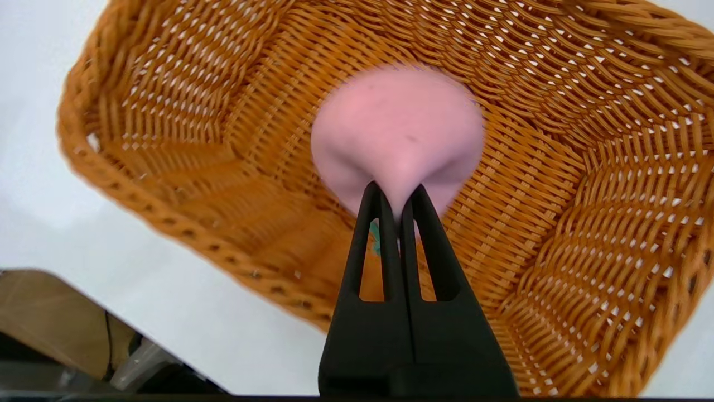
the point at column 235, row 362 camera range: 23.0 centimeters
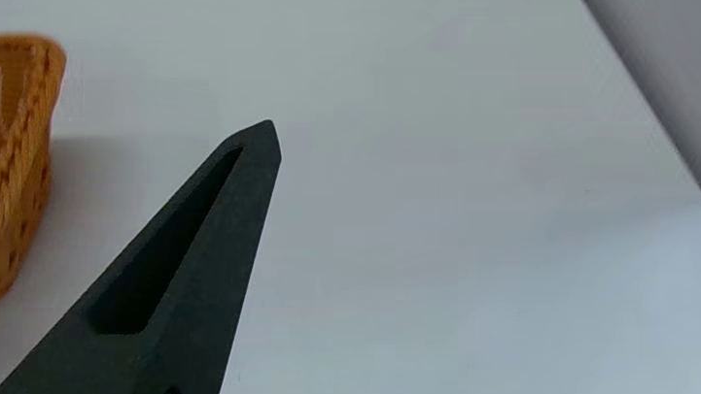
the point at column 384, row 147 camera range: 44.1 centimeters
